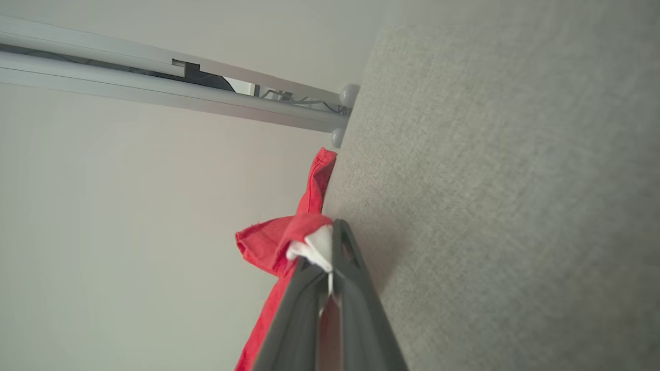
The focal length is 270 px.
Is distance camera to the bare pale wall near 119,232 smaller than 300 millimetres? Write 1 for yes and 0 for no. 0
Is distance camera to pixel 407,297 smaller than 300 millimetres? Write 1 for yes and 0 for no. 1
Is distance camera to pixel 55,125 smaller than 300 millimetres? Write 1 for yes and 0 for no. 0
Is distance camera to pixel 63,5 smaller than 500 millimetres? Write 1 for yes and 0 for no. 1
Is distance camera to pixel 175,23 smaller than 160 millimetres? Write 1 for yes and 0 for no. 0
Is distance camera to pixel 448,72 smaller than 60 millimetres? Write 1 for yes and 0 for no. 0
